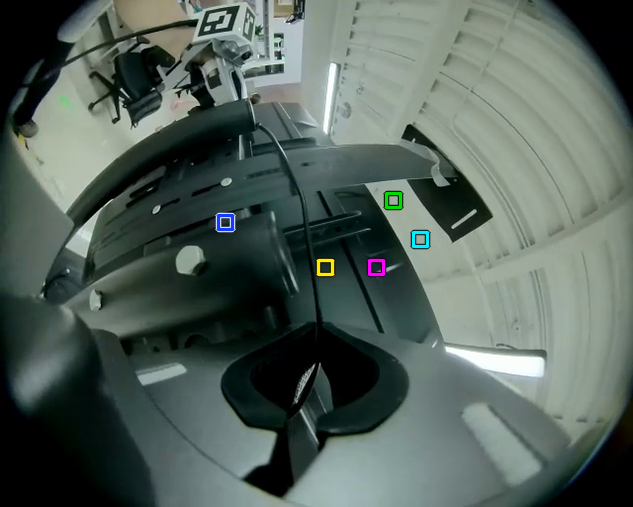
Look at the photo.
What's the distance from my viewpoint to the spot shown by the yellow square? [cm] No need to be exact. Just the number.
20
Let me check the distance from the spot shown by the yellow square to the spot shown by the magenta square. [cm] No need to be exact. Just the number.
8
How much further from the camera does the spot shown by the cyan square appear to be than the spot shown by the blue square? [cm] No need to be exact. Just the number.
137
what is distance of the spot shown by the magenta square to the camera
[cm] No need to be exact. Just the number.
22
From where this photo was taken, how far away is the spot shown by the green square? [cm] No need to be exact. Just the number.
172
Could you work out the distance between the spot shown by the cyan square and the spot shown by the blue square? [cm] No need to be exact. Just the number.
186
